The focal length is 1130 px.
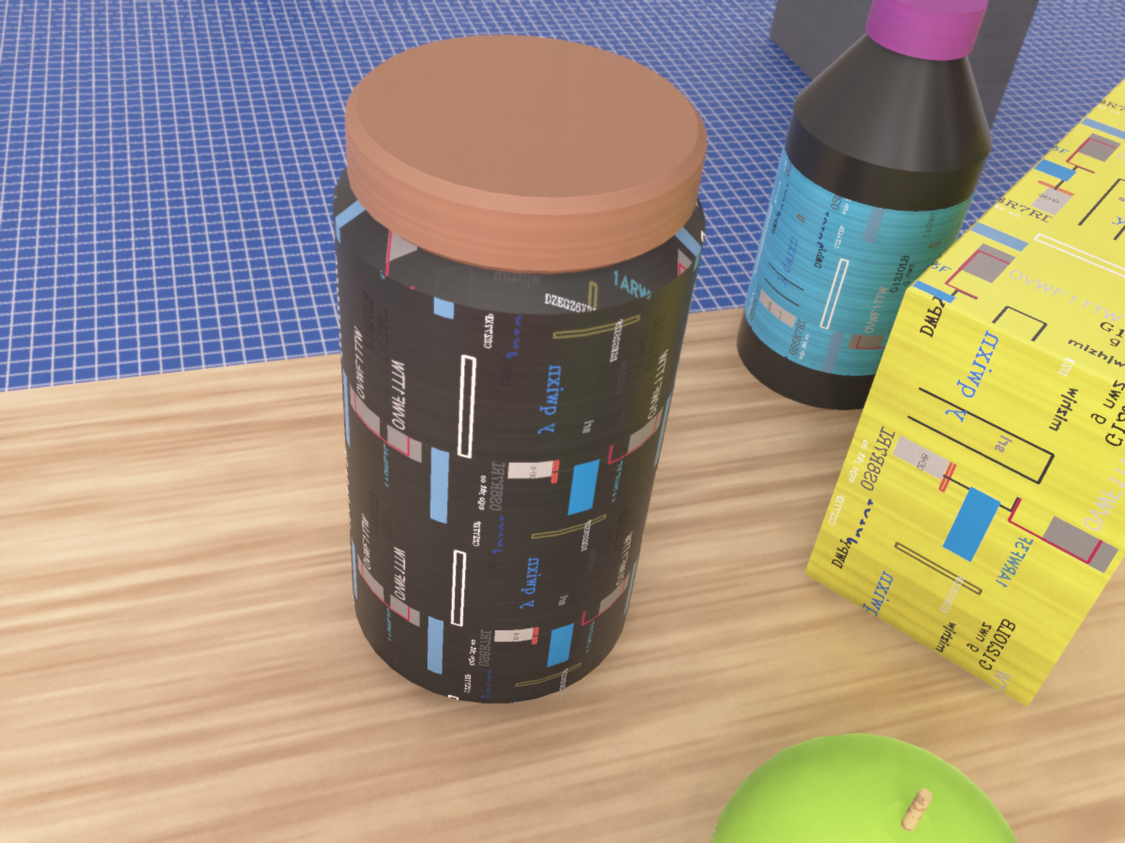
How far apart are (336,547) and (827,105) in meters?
0.186

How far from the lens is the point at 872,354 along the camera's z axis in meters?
0.359

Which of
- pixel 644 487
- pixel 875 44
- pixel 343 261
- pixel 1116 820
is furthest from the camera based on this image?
pixel 875 44

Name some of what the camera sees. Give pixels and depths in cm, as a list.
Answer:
- jar [508,349]: 19.9 cm

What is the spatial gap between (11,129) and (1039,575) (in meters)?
1.741

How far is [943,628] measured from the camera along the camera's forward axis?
29.5cm

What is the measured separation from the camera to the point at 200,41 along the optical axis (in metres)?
1.938

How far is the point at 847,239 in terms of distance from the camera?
33.2 cm

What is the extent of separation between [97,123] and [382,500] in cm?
167.4

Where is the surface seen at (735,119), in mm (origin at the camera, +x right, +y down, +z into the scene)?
(290, -508, 1904)

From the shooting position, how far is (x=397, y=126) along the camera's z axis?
0.197 metres

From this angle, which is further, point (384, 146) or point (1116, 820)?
point (1116, 820)

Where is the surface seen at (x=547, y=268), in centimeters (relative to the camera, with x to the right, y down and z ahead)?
(-0.3, -2.6, 19.1)

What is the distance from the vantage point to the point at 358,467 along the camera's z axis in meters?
0.242

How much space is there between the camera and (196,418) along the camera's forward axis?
343mm

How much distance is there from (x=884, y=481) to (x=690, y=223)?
104 mm

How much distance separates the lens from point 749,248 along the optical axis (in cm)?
161.0

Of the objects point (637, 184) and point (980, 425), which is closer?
point (637, 184)
